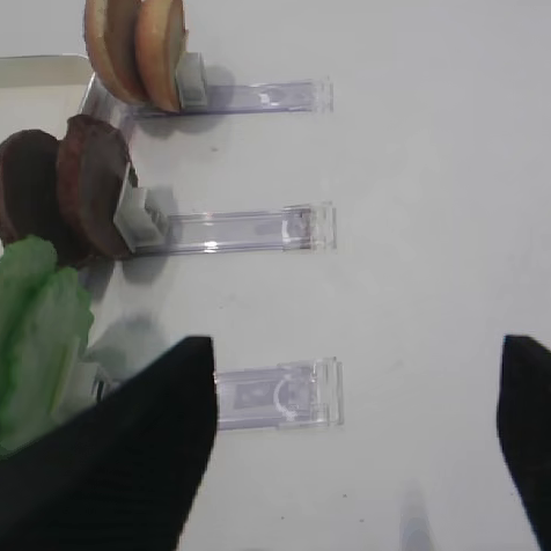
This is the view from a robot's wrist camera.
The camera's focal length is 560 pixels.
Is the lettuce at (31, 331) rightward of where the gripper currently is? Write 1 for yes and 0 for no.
0
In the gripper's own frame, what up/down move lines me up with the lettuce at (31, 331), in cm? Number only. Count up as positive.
-5.6
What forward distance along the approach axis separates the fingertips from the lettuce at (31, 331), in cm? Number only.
11.8
